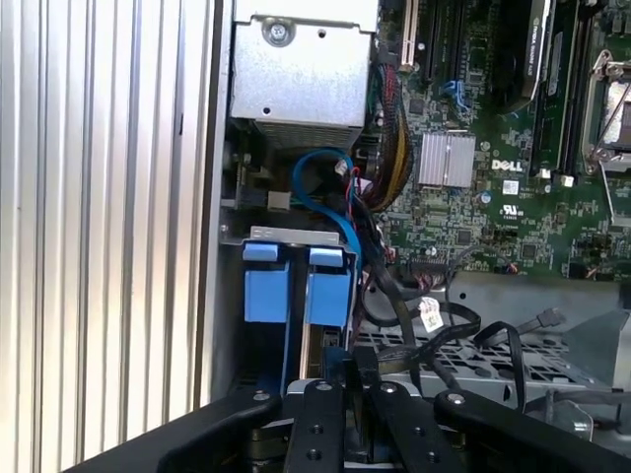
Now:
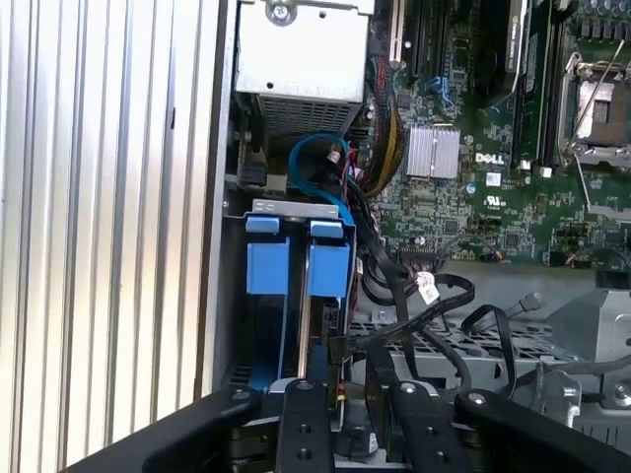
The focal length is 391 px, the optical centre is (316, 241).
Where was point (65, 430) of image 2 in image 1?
[82, 429]
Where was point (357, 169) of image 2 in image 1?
[364, 182]
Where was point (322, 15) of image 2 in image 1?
[322, 34]
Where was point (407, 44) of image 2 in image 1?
[421, 46]
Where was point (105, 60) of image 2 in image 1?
[113, 67]
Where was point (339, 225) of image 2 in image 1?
[339, 253]
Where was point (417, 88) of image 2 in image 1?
[431, 92]
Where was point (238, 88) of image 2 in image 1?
[233, 113]
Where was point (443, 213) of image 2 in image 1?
[456, 223]
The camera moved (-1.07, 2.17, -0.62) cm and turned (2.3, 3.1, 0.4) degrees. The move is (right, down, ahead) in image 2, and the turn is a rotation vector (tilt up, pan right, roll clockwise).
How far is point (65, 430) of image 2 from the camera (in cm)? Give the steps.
Same point in image 1: (82, 429)
Lens distortion: small
Without the rotation = (82, 429) rotated by (-2.3, -3.1, -0.4) degrees = (48, 458)
Disparity in y = 458 − 430 = 28 px
Pixels from centre = 458 − 241 = 217 px
Depth = (focal length × move down − pixels from centre × move ahead) ÷ disparity = (391 × 2.17 − 217 × (-0.62)) ÷ 28 = (848.47 − (-134.54)) ÷ 28 = 983.01 ÷ 28 = 35.1 cm
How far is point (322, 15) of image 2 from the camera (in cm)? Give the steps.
Same point in image 1: (322, 34)
Lens distortion: small
Without the rotation = (322, 34) rotated by (-2.3, -3.1, -0.4) degrees = (300, 54)
Disparity in y = 54 − 15 = 39 px
Pixels from centre = 54 − 241 = -187 px
Depth = (focal length × move down − pixels from centre × move ahead) ÷ disparity = (391 × 2.17 − (-187) × (-0.62)) ÷ 39 = (848.47 − 115.94) ÷ 39 = 732.53 ÷ 39 = 18.8 cm
